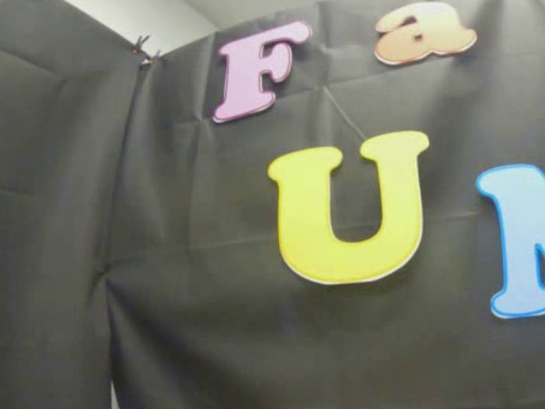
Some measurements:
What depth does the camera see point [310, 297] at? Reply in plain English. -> Along the camera's viewing axis, point [310, 297] is 73.9 cm out.
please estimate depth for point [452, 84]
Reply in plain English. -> Point [452, 84] sits 76.2 cm from the camera.
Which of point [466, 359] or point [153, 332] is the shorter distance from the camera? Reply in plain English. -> From the camera's viewpoint, the closer of point [466, 359] and point [153, 332] is point [466, 359].
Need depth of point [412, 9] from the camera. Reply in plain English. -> The estimated depth of point [412, 9] from the camera is 90.0 cm.
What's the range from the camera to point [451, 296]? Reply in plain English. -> The camera is separated from point [451, 296] by 61.0 cm.
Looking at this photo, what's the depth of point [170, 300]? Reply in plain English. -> Point [170, 300] lies at roughly 89.4 cm from the camera.
